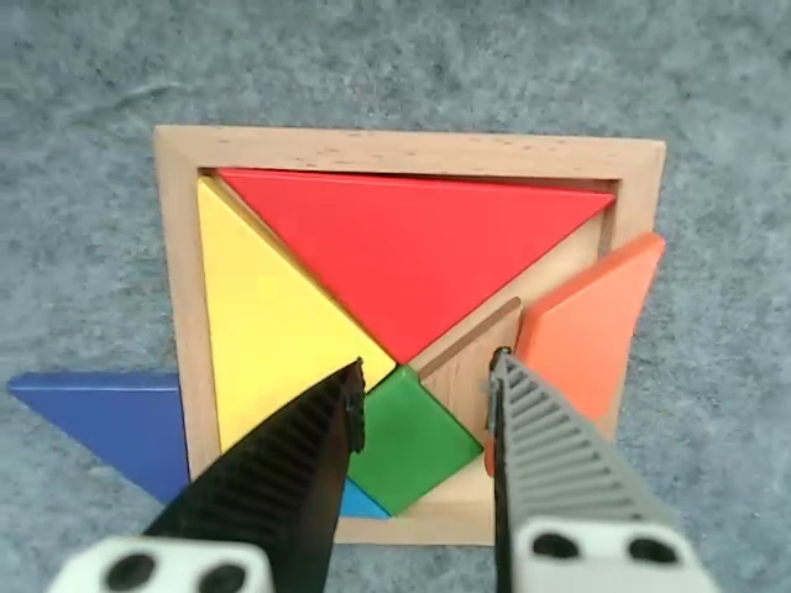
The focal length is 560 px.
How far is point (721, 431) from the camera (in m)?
0.166
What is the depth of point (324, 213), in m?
0.136
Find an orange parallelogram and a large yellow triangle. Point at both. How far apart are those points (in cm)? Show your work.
Orange parallelogram: pixel (587, 328), depth ~ 14.4 cm
Large yellow triangle: pixel (267, 320), depth ~ 14.3 cm
Difference across the image ~ 8.2 cm
Depth difference = 14.4 - 14.3 = 0.1 cm
Distance = sqrt(difference across the image**2 + depth difference**2) = sqrt(8.2**2 + 0.1**2) = 8.2 cm
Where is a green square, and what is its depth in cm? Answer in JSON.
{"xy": [415, 445], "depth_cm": 15.6}
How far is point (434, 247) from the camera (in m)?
0.138
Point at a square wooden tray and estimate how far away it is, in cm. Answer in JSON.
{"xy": [408, 151], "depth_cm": 13.4}
